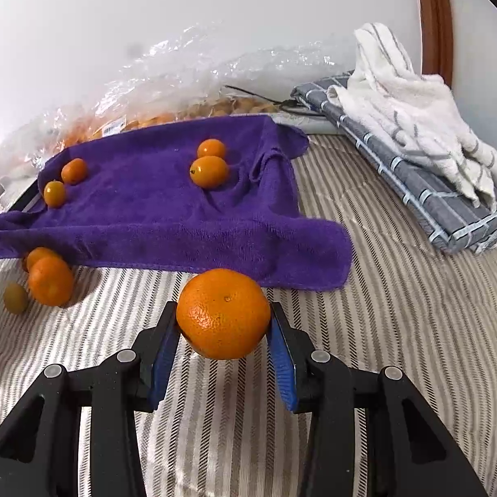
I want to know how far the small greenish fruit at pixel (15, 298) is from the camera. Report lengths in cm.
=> 15.9 cm
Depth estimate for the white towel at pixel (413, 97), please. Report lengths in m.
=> 0.162 m
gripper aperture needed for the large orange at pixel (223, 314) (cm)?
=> 3.9 cm
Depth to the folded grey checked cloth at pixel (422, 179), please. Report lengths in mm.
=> 161 mm
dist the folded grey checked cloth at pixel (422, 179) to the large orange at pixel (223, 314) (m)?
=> 0.201 m
